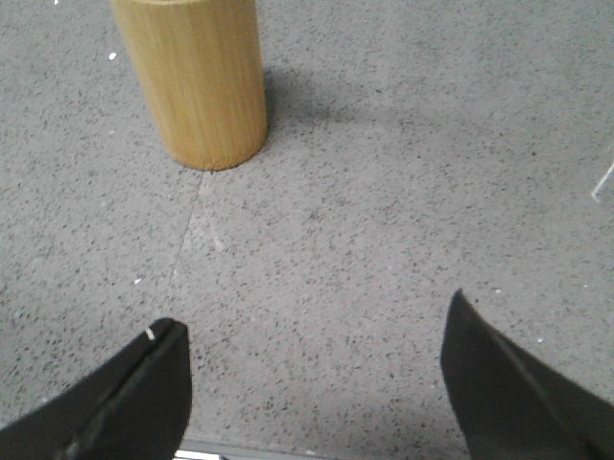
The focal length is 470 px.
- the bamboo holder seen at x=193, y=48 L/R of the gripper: left
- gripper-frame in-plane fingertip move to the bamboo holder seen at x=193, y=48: left: 64 millimetres, up: 67 millimetres
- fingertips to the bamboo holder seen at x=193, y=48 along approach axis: 175 millimetres
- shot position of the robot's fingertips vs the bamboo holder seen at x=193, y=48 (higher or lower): lower
